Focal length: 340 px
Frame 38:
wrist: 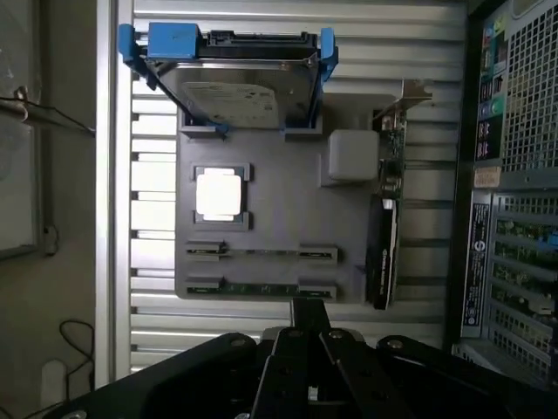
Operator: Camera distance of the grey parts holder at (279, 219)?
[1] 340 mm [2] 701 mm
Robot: [1] 340 mm
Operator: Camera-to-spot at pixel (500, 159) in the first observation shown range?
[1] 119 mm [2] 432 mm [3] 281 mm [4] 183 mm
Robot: [3] 281 mm
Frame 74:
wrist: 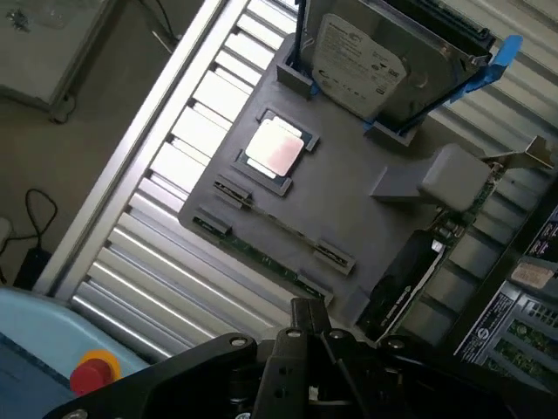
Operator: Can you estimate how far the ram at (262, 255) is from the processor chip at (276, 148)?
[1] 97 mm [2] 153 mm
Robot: [1] 97 mm
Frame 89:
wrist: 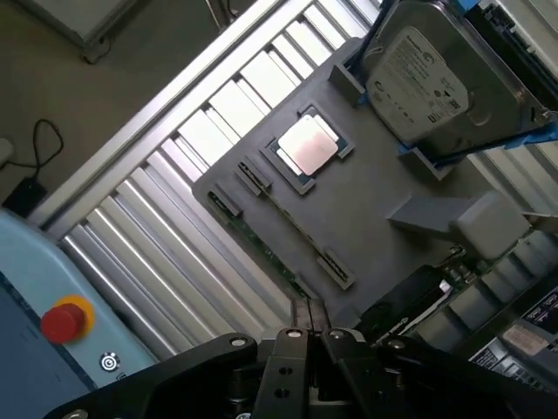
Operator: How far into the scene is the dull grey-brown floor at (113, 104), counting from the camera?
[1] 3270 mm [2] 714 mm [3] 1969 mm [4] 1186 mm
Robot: [4] 1186 mm
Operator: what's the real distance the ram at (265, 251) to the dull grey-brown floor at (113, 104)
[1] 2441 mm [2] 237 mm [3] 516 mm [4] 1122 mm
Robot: [4] 1122 mm
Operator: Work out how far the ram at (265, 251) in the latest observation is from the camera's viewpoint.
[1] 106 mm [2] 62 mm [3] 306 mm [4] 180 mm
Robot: [3] 306 mm
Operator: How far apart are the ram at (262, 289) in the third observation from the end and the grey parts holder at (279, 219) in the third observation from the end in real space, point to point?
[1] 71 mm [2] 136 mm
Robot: [1] 71 mm
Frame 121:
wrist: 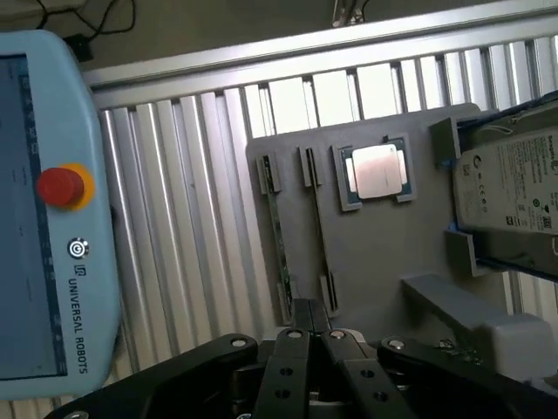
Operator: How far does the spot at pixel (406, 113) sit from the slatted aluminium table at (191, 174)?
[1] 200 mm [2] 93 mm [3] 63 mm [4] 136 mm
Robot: [1] 200 mm
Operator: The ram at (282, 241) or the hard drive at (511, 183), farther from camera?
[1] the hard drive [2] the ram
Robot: [2] the ram
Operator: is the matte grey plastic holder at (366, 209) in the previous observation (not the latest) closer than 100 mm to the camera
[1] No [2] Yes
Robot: [1] No
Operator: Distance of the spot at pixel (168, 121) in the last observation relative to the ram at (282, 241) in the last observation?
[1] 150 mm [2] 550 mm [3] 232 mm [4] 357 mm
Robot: [1] 150 mm
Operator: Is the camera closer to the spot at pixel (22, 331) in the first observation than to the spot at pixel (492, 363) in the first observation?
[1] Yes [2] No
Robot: [2] No
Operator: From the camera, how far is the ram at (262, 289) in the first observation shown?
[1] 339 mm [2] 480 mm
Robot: [1] 339 mm
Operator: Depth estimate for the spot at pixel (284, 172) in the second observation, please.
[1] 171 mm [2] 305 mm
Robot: [2] 305 mm
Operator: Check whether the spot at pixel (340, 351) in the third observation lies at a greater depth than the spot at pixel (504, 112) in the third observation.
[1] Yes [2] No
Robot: [2] No
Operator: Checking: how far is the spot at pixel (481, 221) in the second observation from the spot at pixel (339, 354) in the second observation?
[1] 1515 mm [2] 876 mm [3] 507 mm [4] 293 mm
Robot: [4] 293 mm
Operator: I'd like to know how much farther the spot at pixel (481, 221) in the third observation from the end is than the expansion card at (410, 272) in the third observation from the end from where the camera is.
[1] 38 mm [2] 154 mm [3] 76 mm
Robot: [3] 76 mm
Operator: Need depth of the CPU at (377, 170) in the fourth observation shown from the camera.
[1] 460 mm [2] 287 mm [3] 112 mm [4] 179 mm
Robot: [2] 287 mm
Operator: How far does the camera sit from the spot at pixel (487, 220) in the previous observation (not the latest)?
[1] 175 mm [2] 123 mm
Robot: [1] 175 mm
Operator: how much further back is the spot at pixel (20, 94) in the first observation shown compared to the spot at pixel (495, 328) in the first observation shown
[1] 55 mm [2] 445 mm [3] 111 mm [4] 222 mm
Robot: [4] 222 mm
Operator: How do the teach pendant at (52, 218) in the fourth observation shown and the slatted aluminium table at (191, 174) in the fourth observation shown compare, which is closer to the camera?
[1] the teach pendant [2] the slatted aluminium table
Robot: [1] the teach pendant
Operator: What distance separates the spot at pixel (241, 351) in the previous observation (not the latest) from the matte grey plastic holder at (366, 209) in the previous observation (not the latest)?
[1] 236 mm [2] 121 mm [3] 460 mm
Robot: [1] 236 mm
